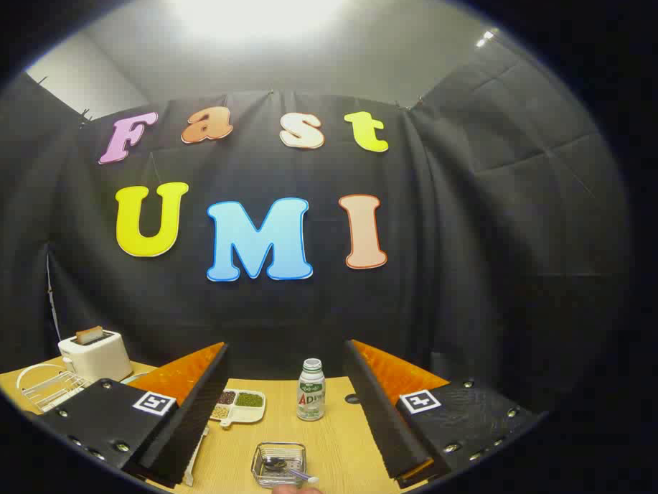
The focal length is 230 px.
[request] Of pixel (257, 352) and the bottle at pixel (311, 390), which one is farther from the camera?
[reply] pixel (257, 352)
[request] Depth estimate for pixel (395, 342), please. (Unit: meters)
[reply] 0.765
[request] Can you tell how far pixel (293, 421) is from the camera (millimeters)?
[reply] 374
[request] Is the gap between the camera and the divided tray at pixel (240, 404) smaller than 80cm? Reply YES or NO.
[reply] YES.
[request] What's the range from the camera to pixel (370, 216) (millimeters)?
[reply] 795
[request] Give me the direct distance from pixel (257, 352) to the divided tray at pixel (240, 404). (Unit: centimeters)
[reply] 26.0
